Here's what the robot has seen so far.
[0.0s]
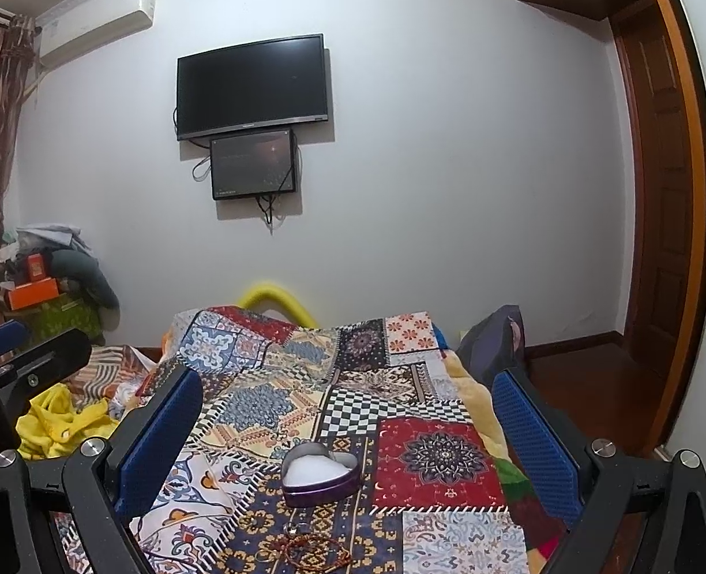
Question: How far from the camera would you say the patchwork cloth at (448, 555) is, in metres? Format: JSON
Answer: {"result_m": 0.26}

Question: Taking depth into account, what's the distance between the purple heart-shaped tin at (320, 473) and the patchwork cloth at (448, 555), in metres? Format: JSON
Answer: {"result_m": 0.19}

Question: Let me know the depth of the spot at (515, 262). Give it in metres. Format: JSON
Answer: {"result_m": 1.69}

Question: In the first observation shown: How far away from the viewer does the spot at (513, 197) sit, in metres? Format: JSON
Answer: {"result_m": 1.61}

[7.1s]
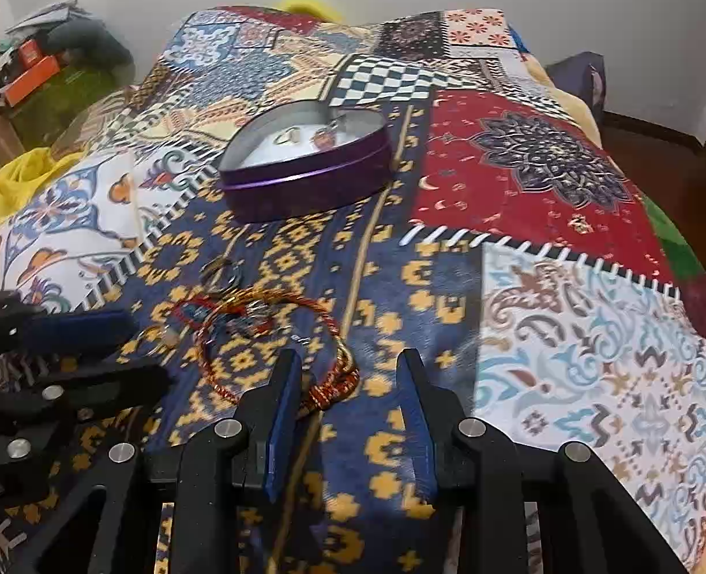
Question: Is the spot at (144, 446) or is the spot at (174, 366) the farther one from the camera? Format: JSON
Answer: {"result": "spot at (174, 366)"}

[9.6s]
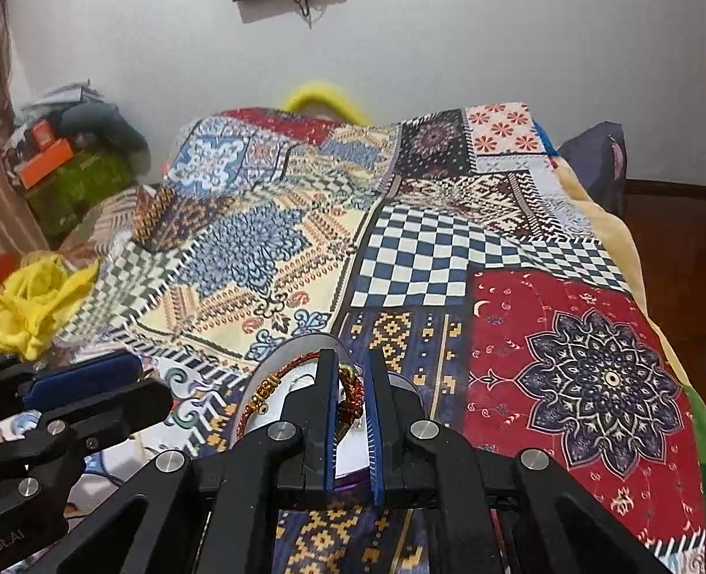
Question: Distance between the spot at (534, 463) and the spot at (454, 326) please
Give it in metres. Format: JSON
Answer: {"result_m": 0.16}

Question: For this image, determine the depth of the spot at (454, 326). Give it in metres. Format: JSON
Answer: {"result_m": 0.23}

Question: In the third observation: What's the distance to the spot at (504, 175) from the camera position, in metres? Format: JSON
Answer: {"result_m": 0.50}

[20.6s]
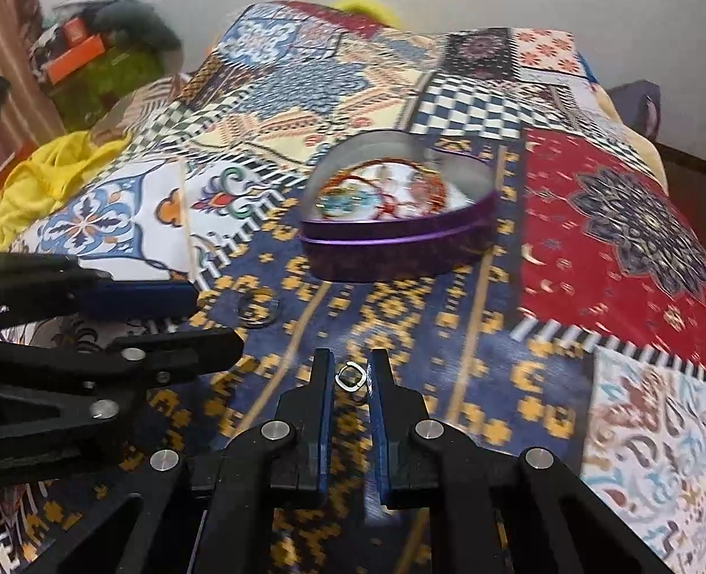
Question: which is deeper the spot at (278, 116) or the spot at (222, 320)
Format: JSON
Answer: {"result": "spot at (278, 116)"}

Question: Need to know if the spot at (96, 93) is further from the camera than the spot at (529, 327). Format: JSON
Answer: {"result": true}

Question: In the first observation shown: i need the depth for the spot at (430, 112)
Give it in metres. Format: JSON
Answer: {"result_m": 1.50}

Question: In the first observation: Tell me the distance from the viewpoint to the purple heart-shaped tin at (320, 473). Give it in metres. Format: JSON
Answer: {"result_m": 0.40}

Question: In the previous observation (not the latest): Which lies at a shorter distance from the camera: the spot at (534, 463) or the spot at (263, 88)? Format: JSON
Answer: {"result": "spot at (534, 463)"}

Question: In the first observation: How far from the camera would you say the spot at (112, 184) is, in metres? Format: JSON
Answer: {"result_m": 1.53}

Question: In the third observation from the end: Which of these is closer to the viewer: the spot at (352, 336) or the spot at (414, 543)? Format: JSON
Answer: {"result": "spot at (414, 543)"}

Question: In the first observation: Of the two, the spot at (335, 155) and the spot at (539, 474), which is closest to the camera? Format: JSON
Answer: {"result": "spot at (539, 474)"}

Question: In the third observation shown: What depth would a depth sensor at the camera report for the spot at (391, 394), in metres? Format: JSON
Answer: {"result_m": 0.10}

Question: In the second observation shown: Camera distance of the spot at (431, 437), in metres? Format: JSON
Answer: {"result_m": 0.08}

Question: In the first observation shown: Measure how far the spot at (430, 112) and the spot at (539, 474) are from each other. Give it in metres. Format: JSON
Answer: {"result_m": 1.69}

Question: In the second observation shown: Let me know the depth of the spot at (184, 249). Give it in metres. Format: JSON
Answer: {"result_m": 0.19}

